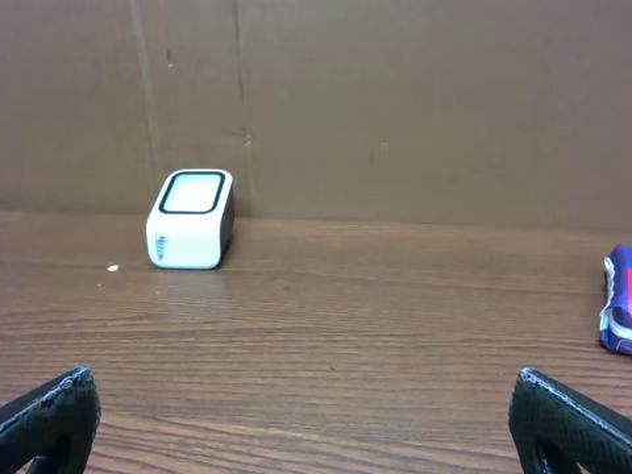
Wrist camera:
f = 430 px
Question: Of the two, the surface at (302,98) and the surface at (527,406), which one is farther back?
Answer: surface at (302,98)

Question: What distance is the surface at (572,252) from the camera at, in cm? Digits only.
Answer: 55

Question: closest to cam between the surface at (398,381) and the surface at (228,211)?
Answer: surface at (398,381)

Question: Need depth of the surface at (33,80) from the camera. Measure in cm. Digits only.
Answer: 61

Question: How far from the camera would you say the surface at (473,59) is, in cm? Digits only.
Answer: 54

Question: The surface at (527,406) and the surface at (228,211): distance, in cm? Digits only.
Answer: 49

